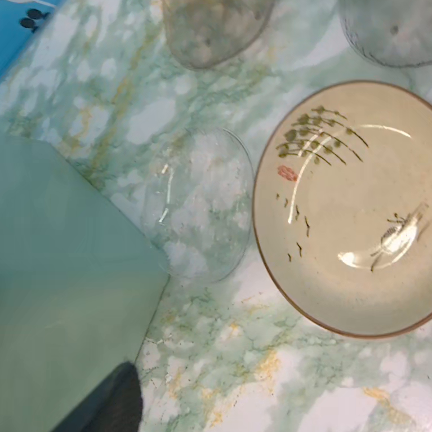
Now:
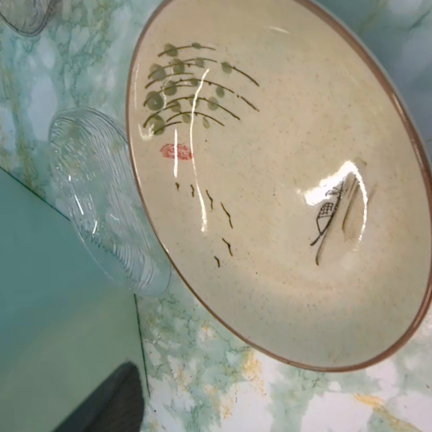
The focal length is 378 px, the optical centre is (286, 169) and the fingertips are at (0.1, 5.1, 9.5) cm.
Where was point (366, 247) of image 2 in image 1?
[412, 260]
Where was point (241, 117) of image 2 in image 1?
[346, 163]
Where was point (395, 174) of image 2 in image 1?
out of view
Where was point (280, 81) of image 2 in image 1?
[384, 148]
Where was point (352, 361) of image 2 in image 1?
[391, 330]
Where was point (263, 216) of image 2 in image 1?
[338, 231]
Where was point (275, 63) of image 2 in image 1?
[384, 137]
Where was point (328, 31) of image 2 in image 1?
out of view
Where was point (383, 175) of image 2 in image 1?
out of view
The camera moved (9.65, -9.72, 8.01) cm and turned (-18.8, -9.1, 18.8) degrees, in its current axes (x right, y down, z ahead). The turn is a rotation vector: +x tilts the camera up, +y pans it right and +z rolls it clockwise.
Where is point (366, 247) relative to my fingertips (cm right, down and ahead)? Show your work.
In image 1: (412, 260)
Lens distortion: small
Corrected for the turn = (412, 260) rotated by (18.8, 9.1, -18.8) degrees = (485, 79)
Parallax in y = 79 - 247 = -168 px
Pixels from centre = 79 - 169 = -90 px
Depth = (focal length * move down - pixels from centre * move ahead) / parallax = (378 * (-9.72) - (-90) * 8.01) / (-168) = (-3674.16 - (-720.9)) / (-168) = -2953.26 / (-168) = 17.6 cm
Right of the camera: about 3.7 cm
Down from the camera: about 3.4 cm
From the fingertips = (right, down, depth) - fingertips = (3.7, 3.4, 17.6) - (0.1, 5.1, 9.5) = (3.6, -1.7, 8.1) cm
Would the fingertips close on that exact spot? no
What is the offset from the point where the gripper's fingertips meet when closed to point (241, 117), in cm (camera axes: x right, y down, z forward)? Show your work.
In image 1: (346, 163)
Lens distortion: small
Corrected for the turn = (346, 163) rotated by (18.8, 9.1, -18.8) degrees = (388, 0)
Parallax in x = 388 - 241 = 147 px
Pixels from centre = 388 - 286 = 102 px
Depth = (focal length * move right - pixels from centre * move ahead) / parallax = (378 * 9.65 - 102 * 8.01) / 147 = (3647.7 - 817.02) / 147 = 2830.68 / 147 = 19.3 cm
Right of the camera: about -2.3 cm
Down from the camera: about -2.4 cm
From the fingertips = (right, down, depth) - fingertips = (-2.3, -2.4, 19.3) - (0.1, 5.1, 9.5) = (-2.4, -7.5, 9.8) cm
Would the fingertips close on that exact spot? no
